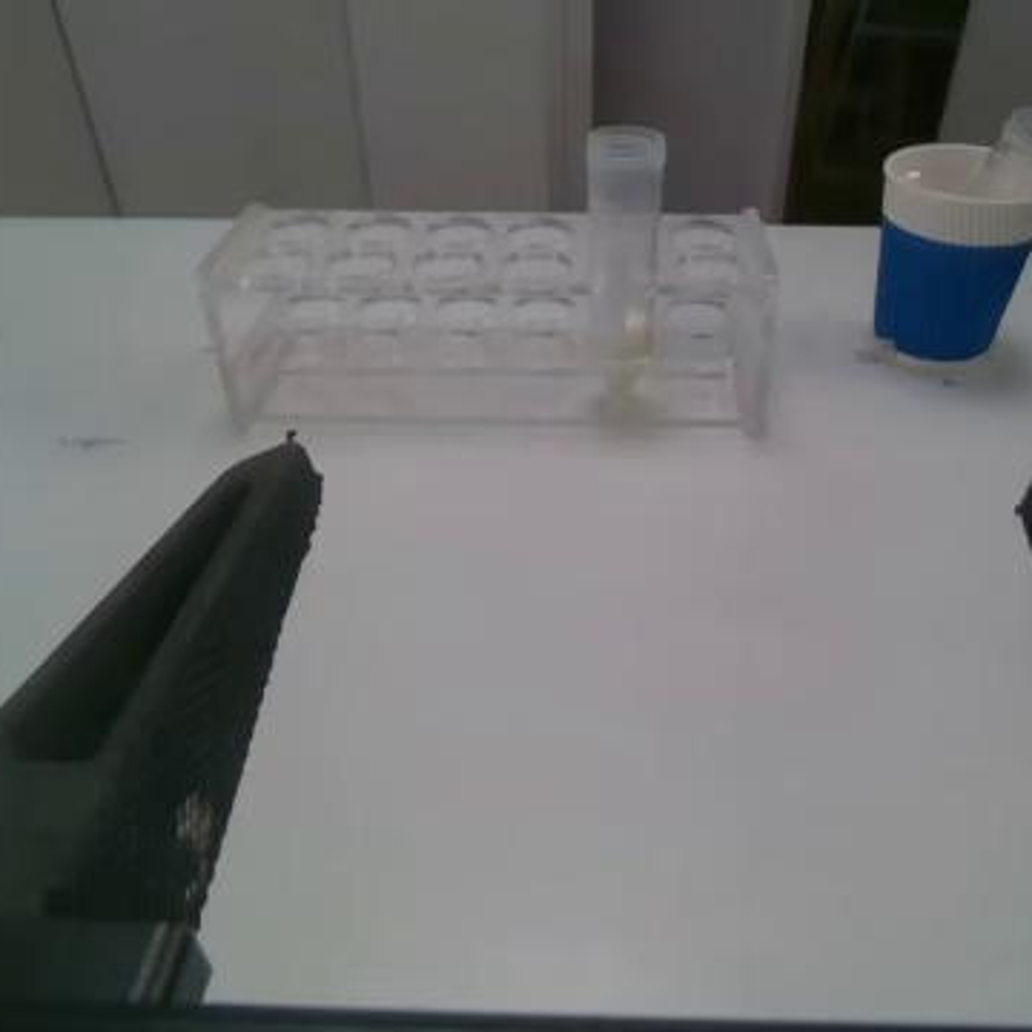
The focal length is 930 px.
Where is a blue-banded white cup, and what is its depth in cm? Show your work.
Position in the image: (958, 233)
Edges: (896, 357), (985, 146)
Apparent size = sqrt((985 - 896)^2 + (357 - 146)^2) = 229 px
True size: about 10.6 cm
Depth = focal length * true size / apparent size = 930 * 10.6 / 229 = 43.0 cm
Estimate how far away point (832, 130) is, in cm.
272.5
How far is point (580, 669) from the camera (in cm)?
30.6
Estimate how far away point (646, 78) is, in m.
1.19
